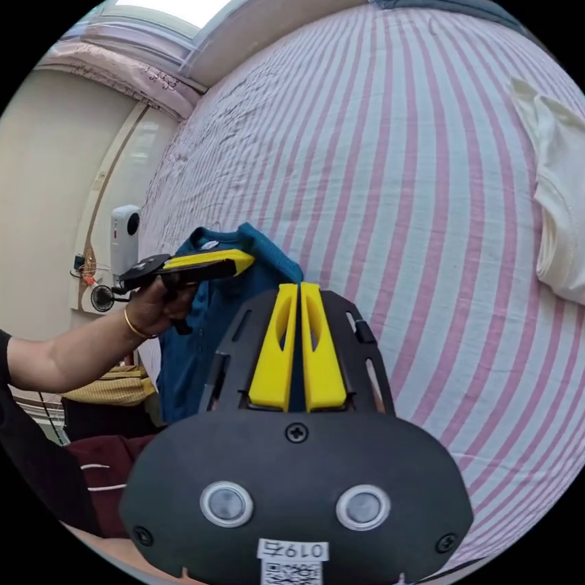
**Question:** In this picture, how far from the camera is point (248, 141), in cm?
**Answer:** 32.4 cm

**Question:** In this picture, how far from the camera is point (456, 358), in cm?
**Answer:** 10.8 cm

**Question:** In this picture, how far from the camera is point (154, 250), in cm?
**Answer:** 71.2 cm

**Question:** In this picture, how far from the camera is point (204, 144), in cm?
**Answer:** 53.4 cm

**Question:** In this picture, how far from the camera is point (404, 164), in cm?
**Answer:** 14.2 cm

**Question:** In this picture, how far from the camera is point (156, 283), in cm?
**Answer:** 19.6 cm

